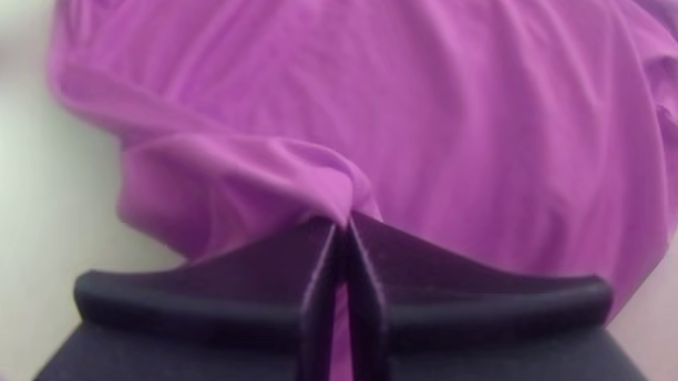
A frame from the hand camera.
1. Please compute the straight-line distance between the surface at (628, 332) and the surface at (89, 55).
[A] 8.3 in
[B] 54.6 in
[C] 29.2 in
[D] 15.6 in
D
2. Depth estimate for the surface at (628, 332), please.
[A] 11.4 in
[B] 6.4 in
B
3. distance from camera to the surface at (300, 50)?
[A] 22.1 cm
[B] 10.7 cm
A
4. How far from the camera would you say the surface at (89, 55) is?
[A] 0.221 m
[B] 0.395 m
A
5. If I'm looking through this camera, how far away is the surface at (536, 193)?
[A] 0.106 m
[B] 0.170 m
B
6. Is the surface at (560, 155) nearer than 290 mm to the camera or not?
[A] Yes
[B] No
A
